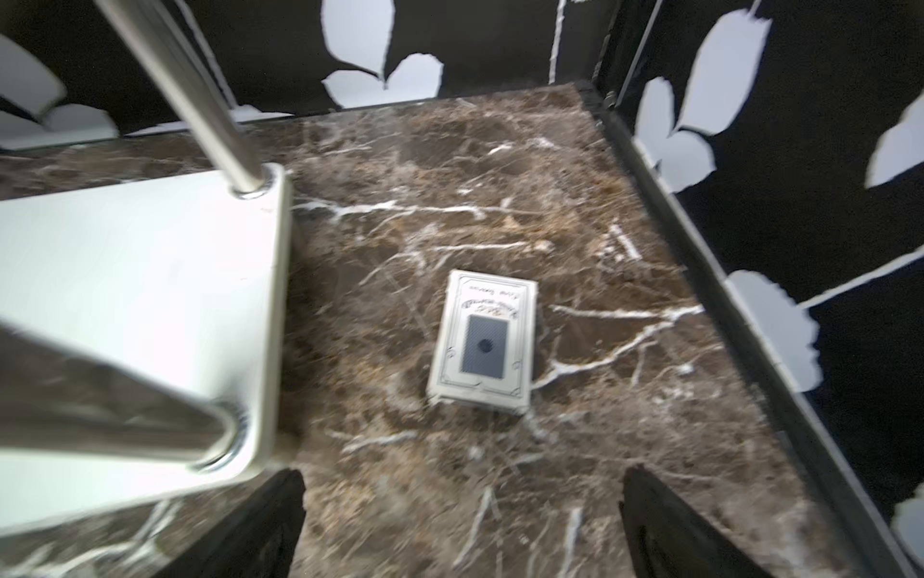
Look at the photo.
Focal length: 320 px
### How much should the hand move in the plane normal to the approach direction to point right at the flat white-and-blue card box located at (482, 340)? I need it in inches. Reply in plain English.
To center the flat white-and-blue card box located at (482, 340) on the tool axis, the gripper moves 0.6 in to the right and 1.5 in down.

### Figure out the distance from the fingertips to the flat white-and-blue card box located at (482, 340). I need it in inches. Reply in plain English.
The flat white-and-blue card box located at (482, 340) lies roughly 5.2 in from the fingertips.

